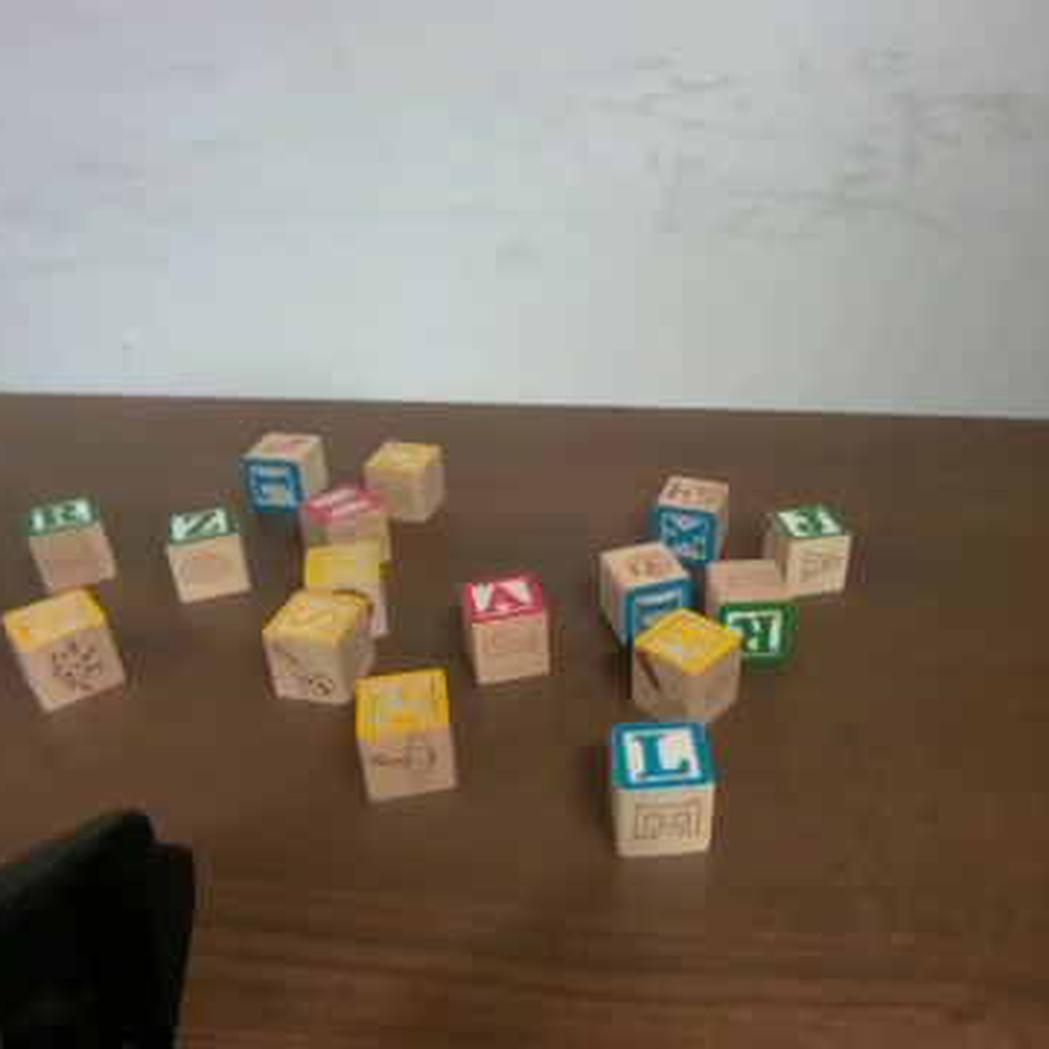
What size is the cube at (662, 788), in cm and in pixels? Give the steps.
True size ≈ 4.2 cm
Edge pixels: (662, 724), (662, 855)
Apparent size = 855 - 724 = 131 px
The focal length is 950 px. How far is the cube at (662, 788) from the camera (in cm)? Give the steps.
Distance = focal length · true size / apparent size = 950 · 4.2 / 131 = 30.5 cm
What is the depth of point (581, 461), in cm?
55.7
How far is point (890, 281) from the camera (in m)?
0.584
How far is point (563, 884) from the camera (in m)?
0.296
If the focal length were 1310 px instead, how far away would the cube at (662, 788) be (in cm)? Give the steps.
Distance = focal length · true size / apparent size = 1310 · 4.2 / 131 = 42.0 cm
